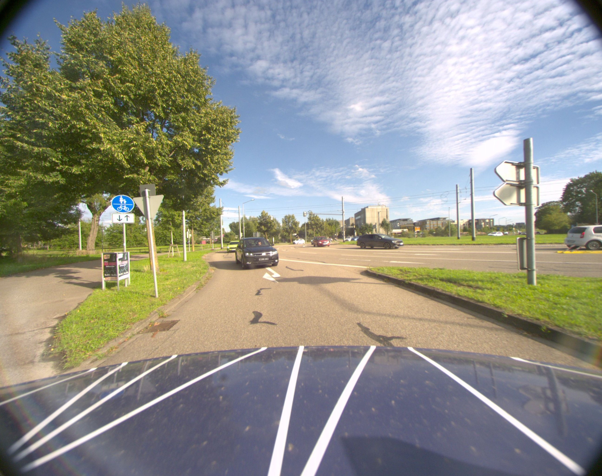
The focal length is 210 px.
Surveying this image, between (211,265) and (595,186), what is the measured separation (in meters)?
94.3

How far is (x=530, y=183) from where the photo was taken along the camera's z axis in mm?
4726

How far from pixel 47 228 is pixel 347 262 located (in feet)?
77.5

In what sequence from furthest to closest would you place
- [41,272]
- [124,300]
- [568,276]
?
[41,272], [568,276], [124,300]

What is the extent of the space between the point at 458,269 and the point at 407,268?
76.9 inches

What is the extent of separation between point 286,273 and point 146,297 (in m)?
5.22

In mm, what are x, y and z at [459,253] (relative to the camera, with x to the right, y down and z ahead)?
(10490, 871, 14079)

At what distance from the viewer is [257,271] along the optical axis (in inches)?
428

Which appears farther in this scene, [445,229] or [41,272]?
[445,229]

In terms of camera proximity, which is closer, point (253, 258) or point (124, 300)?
point (124, 300)

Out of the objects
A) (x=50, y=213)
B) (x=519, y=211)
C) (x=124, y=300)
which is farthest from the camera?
(x=50, y=213)

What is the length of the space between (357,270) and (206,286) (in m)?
6.44

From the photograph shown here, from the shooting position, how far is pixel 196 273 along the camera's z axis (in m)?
10.0

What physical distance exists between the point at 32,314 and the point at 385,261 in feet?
43.5

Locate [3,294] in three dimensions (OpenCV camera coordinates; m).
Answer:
(-10.25, 1.85, 7.25)

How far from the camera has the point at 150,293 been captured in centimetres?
670

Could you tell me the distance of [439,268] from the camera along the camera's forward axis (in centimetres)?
939

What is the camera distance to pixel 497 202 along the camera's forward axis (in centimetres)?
453

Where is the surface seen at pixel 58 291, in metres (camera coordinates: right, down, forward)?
(-8.63, 1.81, 7.49)

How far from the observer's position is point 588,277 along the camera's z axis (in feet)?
22.5

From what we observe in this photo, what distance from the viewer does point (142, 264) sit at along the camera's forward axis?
48.0 feet

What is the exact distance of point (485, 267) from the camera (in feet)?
30.1

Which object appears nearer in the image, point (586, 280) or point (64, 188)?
point (586, 280)
